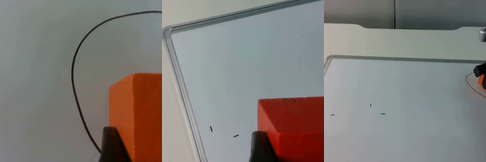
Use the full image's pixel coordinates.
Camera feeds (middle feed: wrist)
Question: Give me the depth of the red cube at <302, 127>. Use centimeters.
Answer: 10.5 centimeters

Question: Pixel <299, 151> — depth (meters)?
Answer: 0.102 meters

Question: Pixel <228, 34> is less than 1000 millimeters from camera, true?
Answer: yes

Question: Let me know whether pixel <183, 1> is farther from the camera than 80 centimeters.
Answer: no

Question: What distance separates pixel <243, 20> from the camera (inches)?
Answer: 18.1 inches

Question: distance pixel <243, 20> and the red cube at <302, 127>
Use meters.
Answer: 0.384 meters

